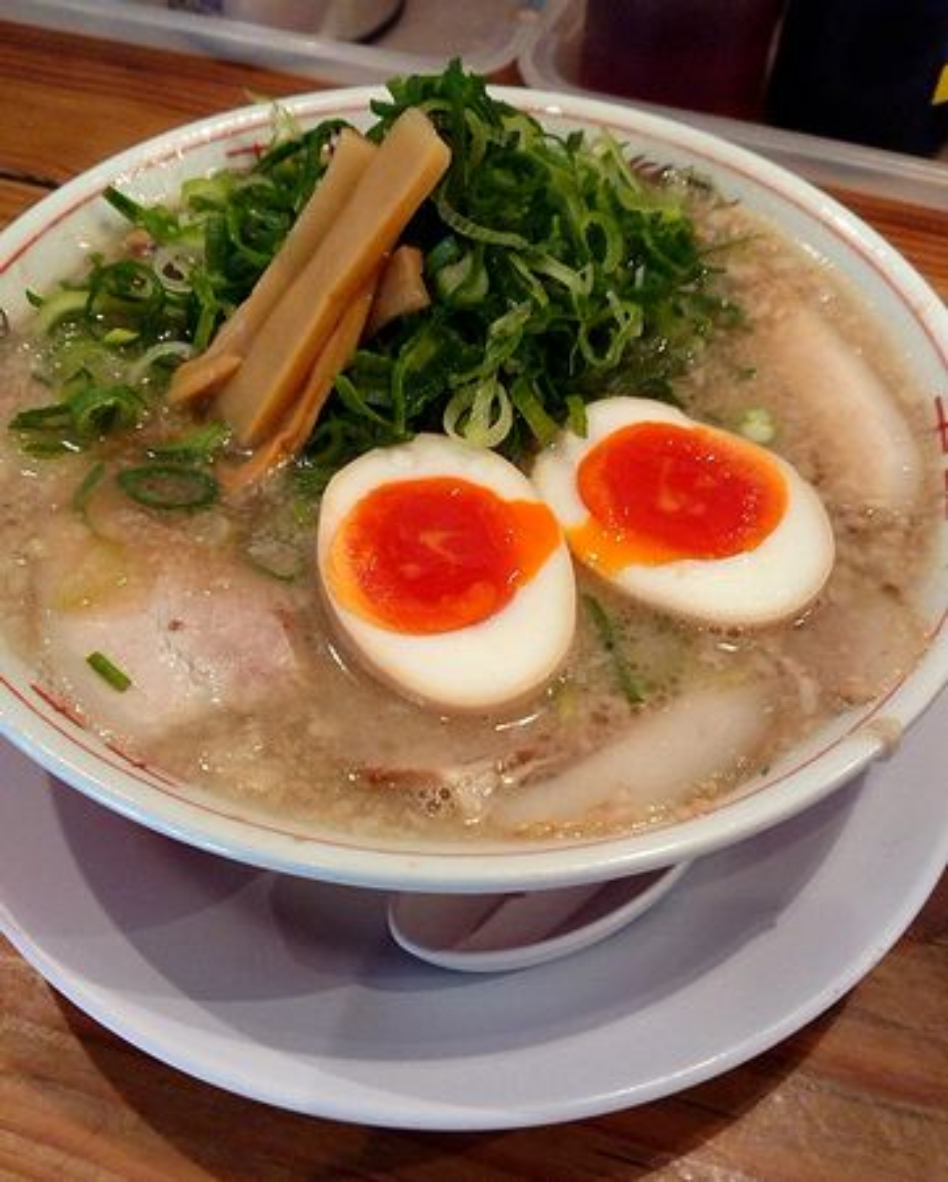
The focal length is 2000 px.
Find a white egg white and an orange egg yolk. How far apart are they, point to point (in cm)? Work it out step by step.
White egg white: pixel (702, 579), depth: about 34.2 cm
Orange egg yolk: pixel (437, 552), depth: about 34.0 cm
Difference in the image plane: about 4.6 cm
Depth difference = 34.2 - 34.0 = 0.2 cm
Straight-line distance = sqrt(difference in the image plane^2 + depth difference^2) = sqrt(4.6^2 + 0.2^2) = 4.6 cm
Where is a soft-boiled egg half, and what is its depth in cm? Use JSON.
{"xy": [686, 516], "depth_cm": 35.0}
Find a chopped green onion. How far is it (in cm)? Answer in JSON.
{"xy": [615, 652], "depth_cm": 33.8}
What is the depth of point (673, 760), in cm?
32.1
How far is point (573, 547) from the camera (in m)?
0.349
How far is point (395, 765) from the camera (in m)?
0.320
